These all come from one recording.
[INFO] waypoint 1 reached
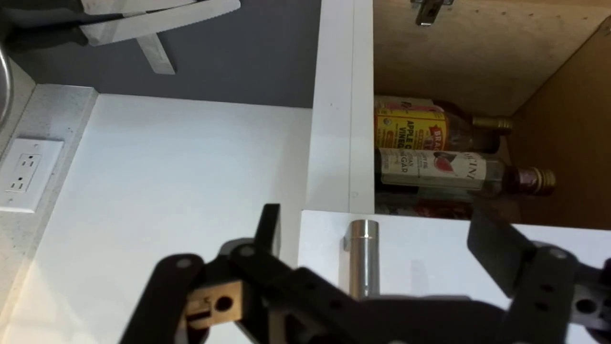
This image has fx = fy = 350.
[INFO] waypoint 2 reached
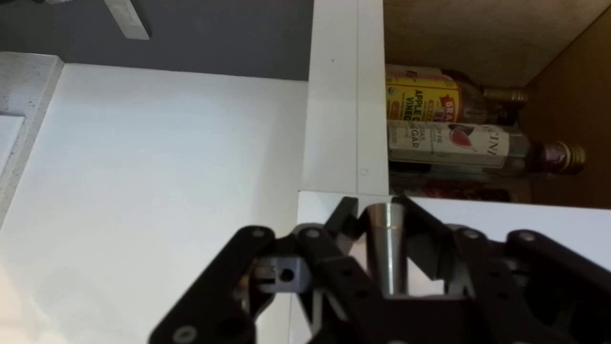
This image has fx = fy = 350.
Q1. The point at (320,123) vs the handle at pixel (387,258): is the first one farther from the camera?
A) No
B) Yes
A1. B

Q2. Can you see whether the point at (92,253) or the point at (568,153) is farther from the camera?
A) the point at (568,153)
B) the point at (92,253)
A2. B

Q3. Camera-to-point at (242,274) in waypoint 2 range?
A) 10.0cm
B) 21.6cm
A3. A

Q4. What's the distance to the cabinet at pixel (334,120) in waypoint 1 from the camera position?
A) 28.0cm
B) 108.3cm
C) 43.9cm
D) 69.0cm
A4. A

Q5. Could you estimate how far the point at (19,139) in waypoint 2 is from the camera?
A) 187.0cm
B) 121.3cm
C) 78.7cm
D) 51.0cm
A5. D

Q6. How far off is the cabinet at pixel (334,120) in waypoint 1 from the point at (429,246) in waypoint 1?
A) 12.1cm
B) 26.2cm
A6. A

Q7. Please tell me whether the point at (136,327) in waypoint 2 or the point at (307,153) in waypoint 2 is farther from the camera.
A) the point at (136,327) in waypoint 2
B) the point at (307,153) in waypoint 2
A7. A

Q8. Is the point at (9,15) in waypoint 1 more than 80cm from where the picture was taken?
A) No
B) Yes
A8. A

